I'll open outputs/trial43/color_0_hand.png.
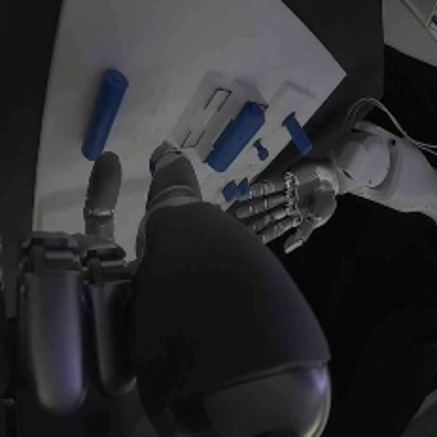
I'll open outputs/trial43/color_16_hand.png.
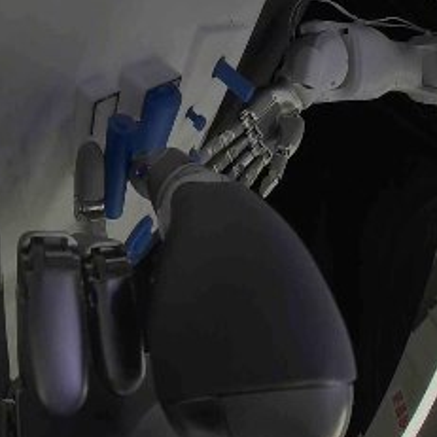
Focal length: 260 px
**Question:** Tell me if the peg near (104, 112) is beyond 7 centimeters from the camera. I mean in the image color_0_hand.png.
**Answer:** yes

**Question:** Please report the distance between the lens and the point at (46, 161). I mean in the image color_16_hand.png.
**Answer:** 10.6 centimeters

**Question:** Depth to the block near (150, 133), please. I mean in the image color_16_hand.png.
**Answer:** 14.3 centimeters

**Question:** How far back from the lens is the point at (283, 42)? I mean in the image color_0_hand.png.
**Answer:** 18.7 centimeters

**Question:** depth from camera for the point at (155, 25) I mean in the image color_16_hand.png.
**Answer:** 12.4 centimeters

